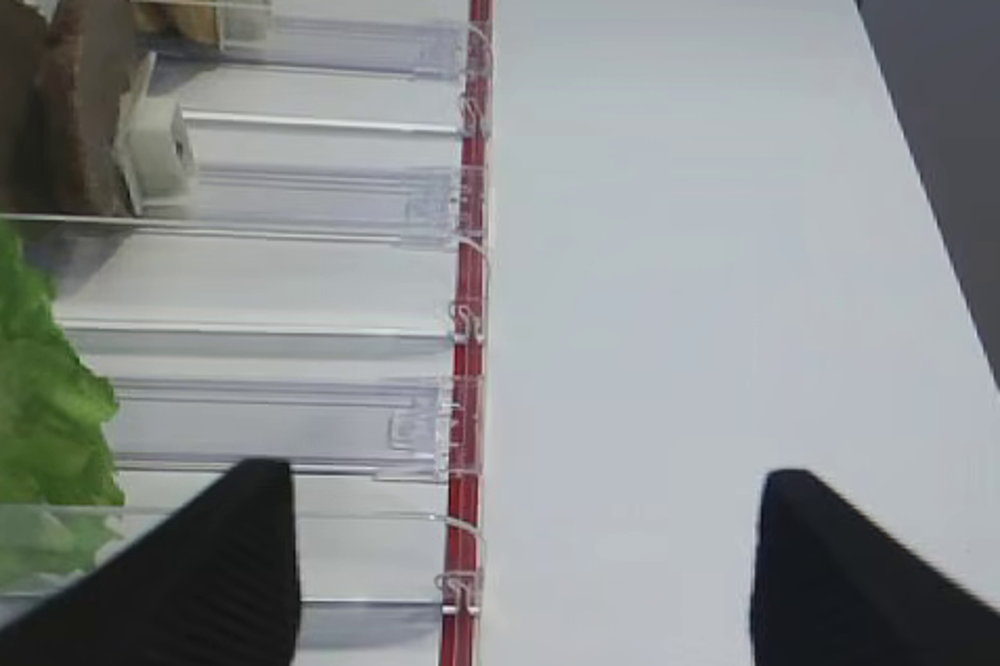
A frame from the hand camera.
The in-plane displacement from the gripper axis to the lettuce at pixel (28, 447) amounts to 13.7 cm left and 7.0 cm down.
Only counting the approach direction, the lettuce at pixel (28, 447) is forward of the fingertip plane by 14.1 cm.
